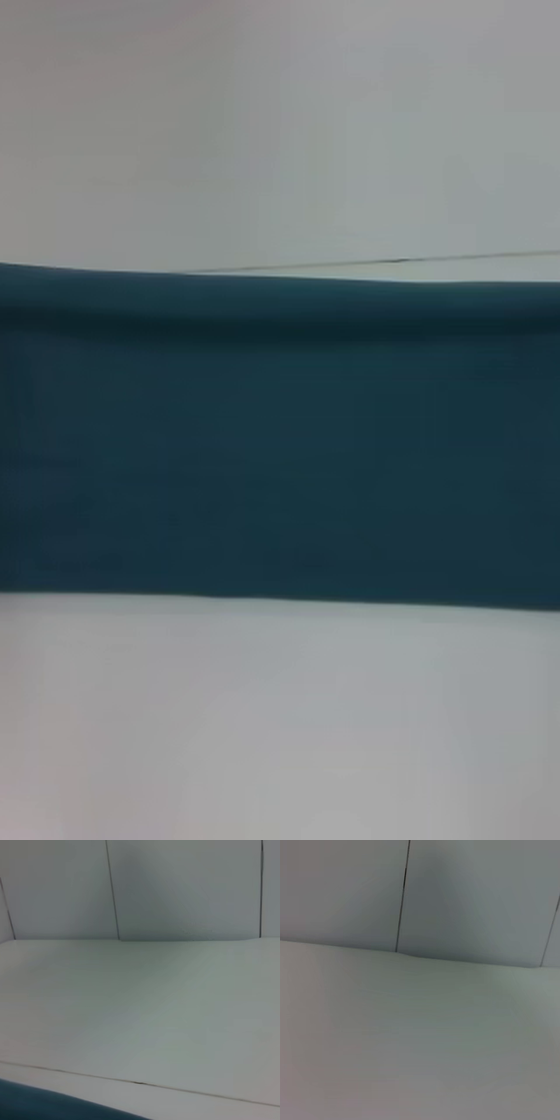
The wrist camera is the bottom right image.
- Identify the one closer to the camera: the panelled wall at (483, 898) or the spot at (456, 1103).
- the spot at (456, 1103)
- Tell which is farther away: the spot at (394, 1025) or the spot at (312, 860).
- the spot at (312, 860)
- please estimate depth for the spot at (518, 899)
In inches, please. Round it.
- 35 inches
